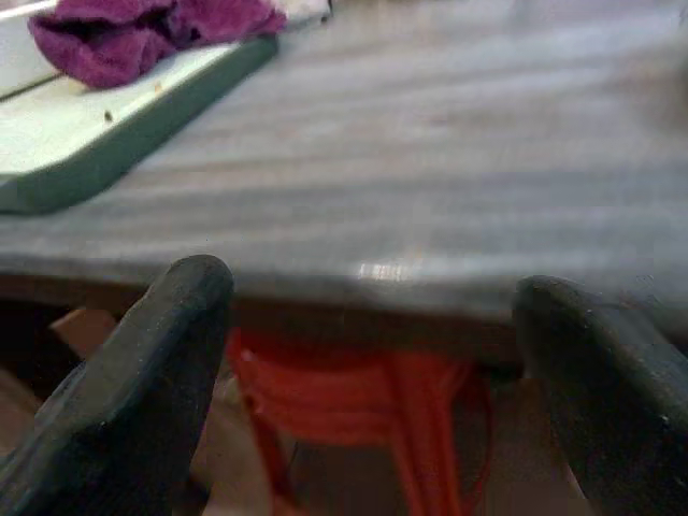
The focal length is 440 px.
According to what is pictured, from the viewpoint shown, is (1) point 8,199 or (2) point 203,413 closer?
(2) point 203,413

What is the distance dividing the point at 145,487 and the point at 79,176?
0.702 ft

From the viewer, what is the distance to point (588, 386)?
73mm

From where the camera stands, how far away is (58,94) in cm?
34.4

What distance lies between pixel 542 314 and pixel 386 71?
268mm

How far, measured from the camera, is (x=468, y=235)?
0.501ft

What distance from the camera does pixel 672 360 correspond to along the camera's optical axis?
0.06 m

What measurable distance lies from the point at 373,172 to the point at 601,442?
0.488 feet

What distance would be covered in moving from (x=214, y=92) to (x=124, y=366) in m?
0.31

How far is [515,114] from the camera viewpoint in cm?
22.0

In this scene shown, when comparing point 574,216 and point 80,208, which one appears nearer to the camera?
point 574,216

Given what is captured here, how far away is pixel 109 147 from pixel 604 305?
10.05 inches

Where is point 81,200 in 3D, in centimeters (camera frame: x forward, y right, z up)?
(23.2, -14.3, 2.9)

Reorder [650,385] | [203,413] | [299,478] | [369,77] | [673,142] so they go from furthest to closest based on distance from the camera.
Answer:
[299,478], [369,77], [673,142], [203,413], [650,385]

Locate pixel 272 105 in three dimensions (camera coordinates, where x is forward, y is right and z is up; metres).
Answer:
(0.300, -0.051, 0.104)

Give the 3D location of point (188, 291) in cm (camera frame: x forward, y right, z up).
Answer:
(7.9, -2.9, -0.7)

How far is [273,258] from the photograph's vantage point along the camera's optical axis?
0.16 m

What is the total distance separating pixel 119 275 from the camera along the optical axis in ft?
0.61

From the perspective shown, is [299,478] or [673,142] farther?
[299,478]

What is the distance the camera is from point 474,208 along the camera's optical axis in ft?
0.54

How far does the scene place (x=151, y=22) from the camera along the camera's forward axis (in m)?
0.36

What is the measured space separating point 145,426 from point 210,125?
0.26 meters

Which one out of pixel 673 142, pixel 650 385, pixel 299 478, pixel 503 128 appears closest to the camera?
pixel 650 385
